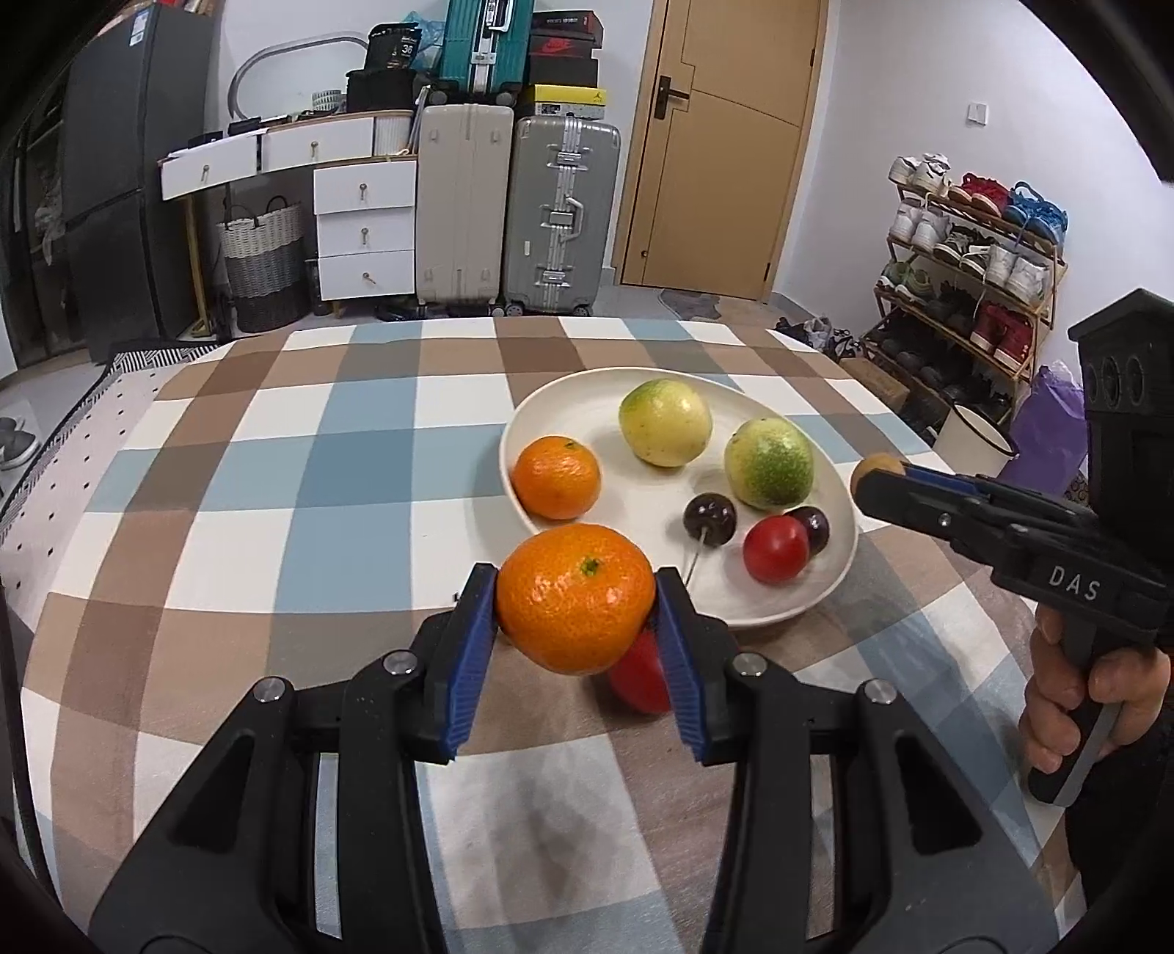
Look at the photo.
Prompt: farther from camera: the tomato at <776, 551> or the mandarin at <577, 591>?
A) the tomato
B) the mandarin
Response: A) the tomato

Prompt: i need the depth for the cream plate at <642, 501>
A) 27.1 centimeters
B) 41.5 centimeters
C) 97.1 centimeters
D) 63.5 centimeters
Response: A) 27.1 centimeters

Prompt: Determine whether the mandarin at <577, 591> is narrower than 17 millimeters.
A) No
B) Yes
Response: A) No

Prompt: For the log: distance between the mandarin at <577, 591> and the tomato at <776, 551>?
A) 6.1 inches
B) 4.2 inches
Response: A) 6.1 inches

